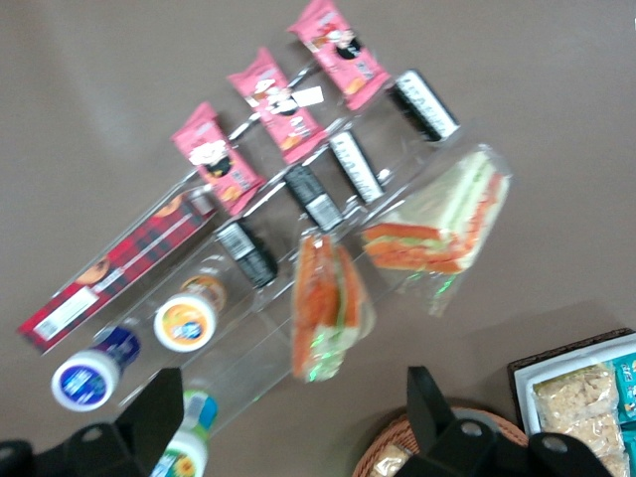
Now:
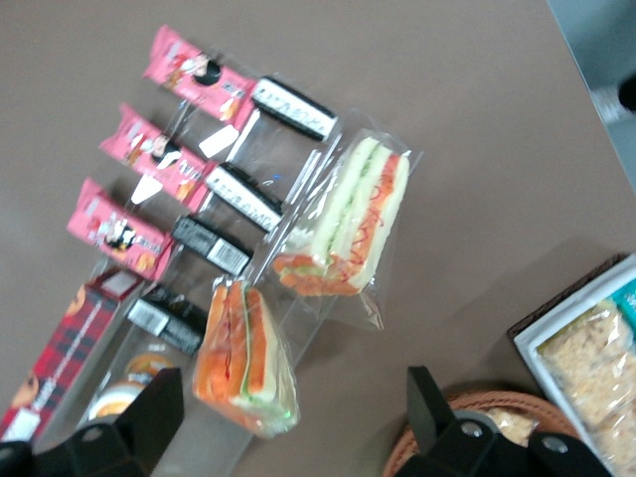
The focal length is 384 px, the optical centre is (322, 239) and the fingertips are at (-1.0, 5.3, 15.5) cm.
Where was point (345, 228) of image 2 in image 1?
[463, 218]
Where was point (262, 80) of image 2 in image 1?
[410, 72]
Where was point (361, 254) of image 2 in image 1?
[470, 242]
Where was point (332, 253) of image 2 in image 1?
[454, 233]
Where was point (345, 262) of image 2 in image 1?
[460, 244]
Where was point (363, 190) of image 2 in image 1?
[475, 192]
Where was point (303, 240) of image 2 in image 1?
[420, 216]
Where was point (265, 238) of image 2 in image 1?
[360, 207]
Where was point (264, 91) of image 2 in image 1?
[408, 82]
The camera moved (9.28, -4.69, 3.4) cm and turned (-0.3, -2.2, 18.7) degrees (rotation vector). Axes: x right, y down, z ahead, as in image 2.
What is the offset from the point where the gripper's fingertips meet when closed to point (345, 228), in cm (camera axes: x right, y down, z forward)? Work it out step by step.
Same point in image 1: (463, 218)
Lens distortion: small
With the camera's turn undone = (463, 218) rotated by (0.3, 2.2, -18.7) degrees = (465, 169)
Parallax in x = 465 - 345 = 120 px
Pixels from centre = 465 - 322 = 143 px
Depth = (focal length * move right - pixels from centre * move ahead) / parallax = (384 * 9.28 - 143 * 3.4) / 120 = (3563.52 - 486.2) / 120 = 3077.32 / 120 = 25.6 cm
Right of the camera = (x - centre x) * depth / focal length = (345 - 322) * 25.6 / 384 = 1.5 cm
Down from the camera = (y - centre y) * depth / focal length = (228 - 239) * 25.6 / 384 = -0.7 cm
From the fingertips = (right, down, depth) - fingertips = (1.5, -0.7, 25.6) - (-1.0, 5.3, 15.5) = (2.5, -6.0, 10.1) cm
If I closed now, would that point be between the fingertips? no
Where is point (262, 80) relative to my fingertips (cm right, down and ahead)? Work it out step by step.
Same point in image 1: (410, 72)
Lens distortion: small
With the camera's turn undone = (410, 72) rotated by (0.3, 2.2, -18.7) degrees = (366, 47)
Parallax in x = 366 - 262 = 104 px
Pixels from centre = 366 - 322 = 44 px
Depth = (focal length * move right - pixels from centre * move ahead) / parallax = (384 * 9.28 - 44 * 3.4) / 104 = (3563.52 - 149.6) / 104 = 3413.92 / 104 = 32.8 cm
Right of the camera = (x - centre x) * depth / focal length = (262 - 322) * 32.8 / 384 = -5.1 cm
Down from the camera = (y - centre y) * depth / focal length = (80 - 239) * 32.8 / 384 = -13.6 cm
From the fingertips = (right, down, depth) - fingertips = (-5.1, -13.6, 32.8) - (-1.0, 5.3, 15.5) = (-4.1, -18.9, 17.3) cm
If I closed now, would that point be between the fingertips? no
